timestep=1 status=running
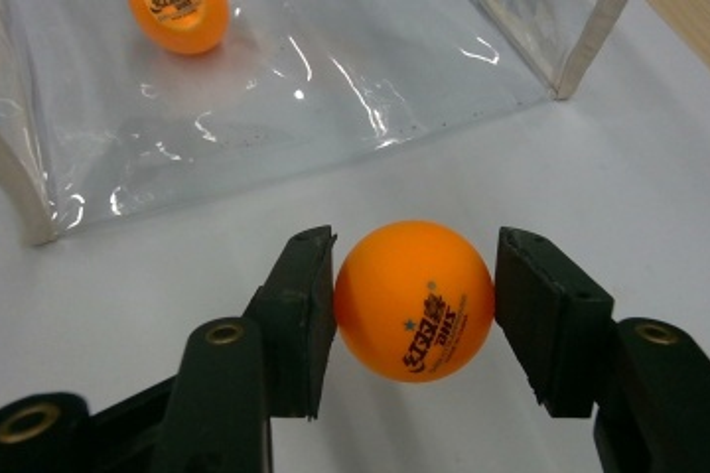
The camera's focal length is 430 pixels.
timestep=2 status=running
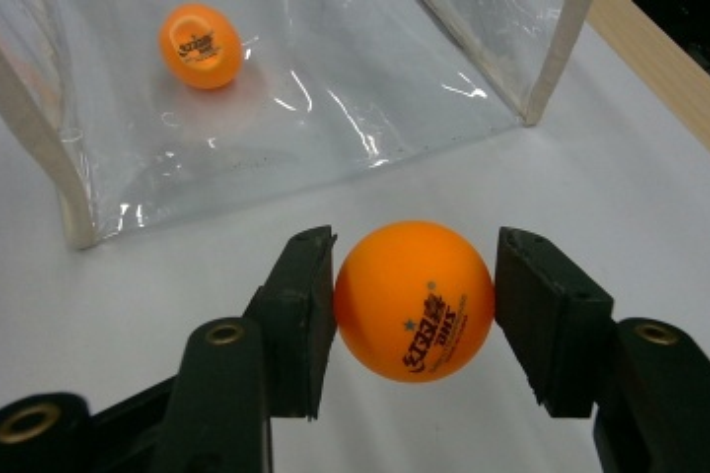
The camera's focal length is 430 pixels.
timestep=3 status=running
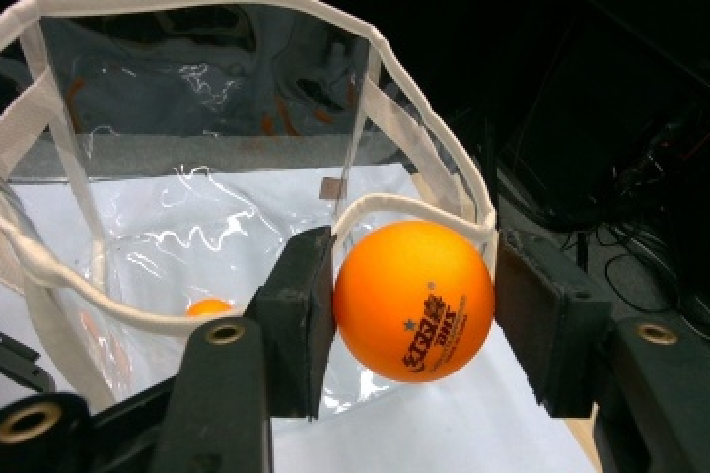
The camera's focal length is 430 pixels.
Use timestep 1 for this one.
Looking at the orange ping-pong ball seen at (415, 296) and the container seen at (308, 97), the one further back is the container.
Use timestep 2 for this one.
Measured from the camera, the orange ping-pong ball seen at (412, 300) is 7.6cm away.
